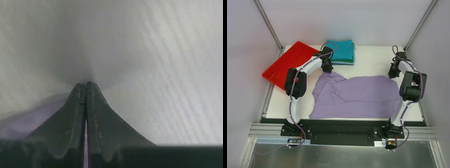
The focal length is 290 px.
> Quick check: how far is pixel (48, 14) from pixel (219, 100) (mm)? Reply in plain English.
The segment joining pixel (48, 14) and pixel (219, 100) has a length of 99 mm.
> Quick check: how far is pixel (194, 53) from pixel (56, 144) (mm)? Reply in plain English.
The segment joining pixel (194, 53) and pixel (56, 144) has a length of 91 mm.
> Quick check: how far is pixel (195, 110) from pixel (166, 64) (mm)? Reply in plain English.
The segment joining pixel (195, 110) and pixel (166, 64) has a length of 34 mm.
